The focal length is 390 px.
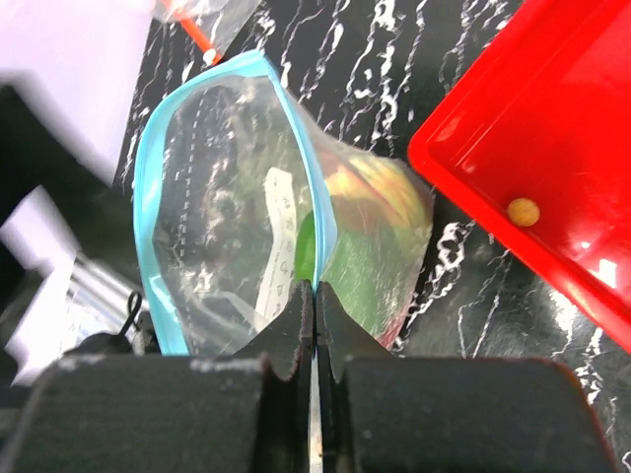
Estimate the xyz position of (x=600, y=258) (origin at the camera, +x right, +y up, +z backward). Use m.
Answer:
(0.216, -0.014, -0.293)

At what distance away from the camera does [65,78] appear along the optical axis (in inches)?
22.13

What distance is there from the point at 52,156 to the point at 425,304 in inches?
12.16

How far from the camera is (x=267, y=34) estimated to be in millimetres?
473

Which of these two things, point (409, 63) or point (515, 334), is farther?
point (409, 63)

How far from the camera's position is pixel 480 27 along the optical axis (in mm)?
348

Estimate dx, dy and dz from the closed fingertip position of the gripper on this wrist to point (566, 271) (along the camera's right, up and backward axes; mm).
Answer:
(159, 0, -94)

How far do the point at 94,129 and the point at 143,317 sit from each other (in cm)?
31.7

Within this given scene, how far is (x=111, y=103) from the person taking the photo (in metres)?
0.625

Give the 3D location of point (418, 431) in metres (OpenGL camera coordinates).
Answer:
(0.008, -0.015, -0.030)

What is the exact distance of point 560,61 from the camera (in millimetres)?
311

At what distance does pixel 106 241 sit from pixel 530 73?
33.4 centimetres

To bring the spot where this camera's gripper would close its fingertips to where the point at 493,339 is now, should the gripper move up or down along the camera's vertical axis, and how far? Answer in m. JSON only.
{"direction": "down", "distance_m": 0.067}

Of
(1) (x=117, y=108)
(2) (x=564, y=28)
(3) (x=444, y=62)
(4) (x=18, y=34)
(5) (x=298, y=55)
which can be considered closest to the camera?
(2) (x=564, y=28)

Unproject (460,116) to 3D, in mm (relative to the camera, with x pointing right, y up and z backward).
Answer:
(108, 94, -293)

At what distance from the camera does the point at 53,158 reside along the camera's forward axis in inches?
6.76

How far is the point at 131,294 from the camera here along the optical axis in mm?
574

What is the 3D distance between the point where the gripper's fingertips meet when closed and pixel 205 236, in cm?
8.1

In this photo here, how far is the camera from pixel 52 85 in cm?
55.1

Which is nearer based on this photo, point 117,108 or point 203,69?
point 203,69

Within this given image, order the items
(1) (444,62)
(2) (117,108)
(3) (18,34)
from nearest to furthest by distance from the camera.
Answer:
1. (1) (444,62)
2. (3) (18,34)
3. (2) (117,108)

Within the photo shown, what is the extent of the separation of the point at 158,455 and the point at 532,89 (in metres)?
0.376

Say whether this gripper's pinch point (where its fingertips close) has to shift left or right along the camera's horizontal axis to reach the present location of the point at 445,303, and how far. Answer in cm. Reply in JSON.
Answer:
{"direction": "right", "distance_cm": 11.8}

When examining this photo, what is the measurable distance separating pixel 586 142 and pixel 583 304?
0.141 m

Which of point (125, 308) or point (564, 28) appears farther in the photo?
point (125, 308)

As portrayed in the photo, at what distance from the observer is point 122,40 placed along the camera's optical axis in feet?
1.982
